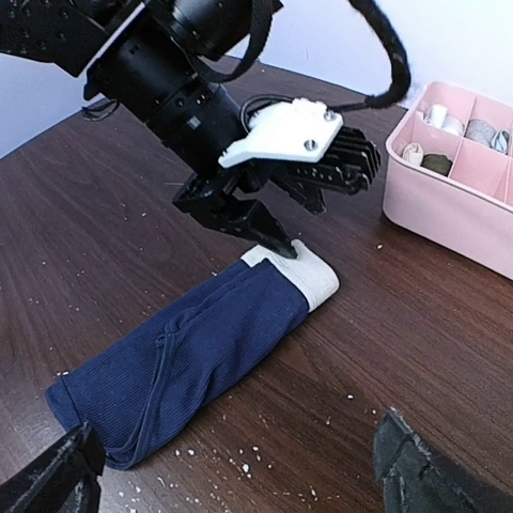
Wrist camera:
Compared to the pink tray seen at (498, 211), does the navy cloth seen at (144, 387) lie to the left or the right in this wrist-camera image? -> left
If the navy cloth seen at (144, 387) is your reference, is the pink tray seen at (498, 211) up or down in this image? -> up
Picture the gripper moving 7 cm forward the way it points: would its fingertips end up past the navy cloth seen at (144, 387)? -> nope
